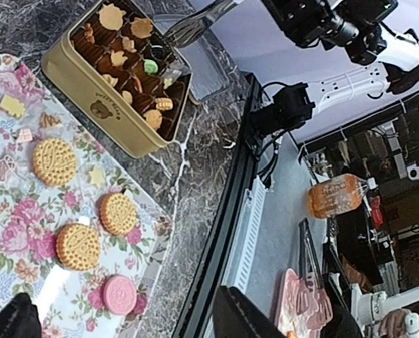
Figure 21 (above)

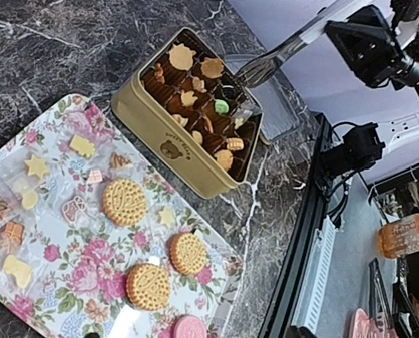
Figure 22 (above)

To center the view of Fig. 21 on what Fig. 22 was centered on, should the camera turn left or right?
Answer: left
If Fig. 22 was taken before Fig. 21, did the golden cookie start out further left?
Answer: no
